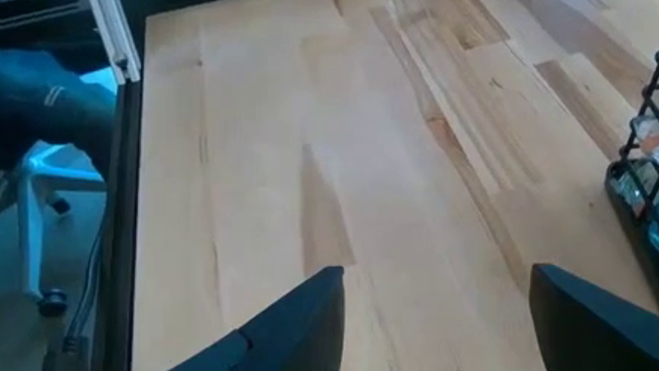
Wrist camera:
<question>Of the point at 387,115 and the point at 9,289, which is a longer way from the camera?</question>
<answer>The point at 9,289.</answer>
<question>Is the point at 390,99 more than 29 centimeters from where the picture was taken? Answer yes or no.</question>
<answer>Yes.</answer>
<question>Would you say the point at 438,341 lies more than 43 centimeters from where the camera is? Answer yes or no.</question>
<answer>No.</answer>
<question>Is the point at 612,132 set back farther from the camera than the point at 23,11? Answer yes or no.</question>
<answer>No.</answer>
